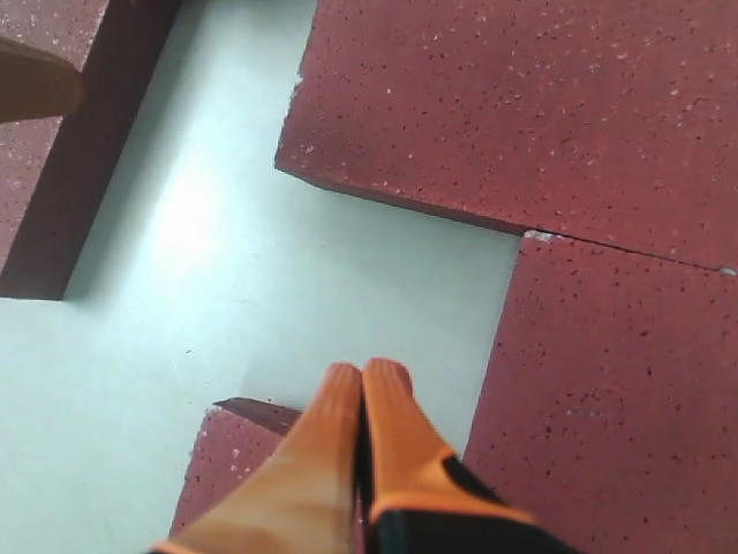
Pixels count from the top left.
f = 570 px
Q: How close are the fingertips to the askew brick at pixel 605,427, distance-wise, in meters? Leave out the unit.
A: 0.13
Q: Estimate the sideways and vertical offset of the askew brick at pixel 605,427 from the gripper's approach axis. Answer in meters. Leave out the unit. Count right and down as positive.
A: [0.09, 0.06]
